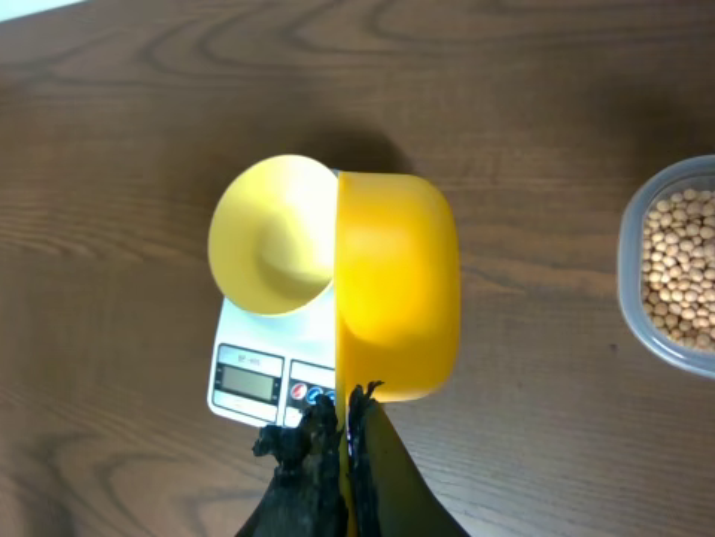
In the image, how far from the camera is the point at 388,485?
0.066m

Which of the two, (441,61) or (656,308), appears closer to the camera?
(656,308)

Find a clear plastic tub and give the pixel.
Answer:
(632, 284)

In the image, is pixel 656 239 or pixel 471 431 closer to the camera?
pixel 656 239

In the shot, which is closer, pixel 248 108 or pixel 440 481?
pixel 440 481

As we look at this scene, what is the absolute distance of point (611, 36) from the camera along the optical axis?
0.372 metres

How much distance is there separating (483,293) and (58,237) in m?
0.493

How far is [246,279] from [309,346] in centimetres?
7.3

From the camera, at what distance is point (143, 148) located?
0.532 m

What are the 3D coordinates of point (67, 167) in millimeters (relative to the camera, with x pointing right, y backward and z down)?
(-359, -574, -124)

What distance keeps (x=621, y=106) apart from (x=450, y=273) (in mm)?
324

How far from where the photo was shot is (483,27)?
1.347 ft

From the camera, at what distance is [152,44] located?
0.559 meters

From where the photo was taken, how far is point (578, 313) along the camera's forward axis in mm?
344

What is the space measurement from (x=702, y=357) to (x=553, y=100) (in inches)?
8.44

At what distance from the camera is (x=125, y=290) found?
50.0cm

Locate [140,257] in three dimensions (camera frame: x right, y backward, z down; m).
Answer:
(-0.231, -0.502, -0.012)

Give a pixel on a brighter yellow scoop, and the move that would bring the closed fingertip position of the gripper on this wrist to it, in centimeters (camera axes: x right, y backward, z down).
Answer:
[396, 284], offset (1.4, -1.1, -3.1)

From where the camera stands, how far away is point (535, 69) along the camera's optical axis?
0.388m
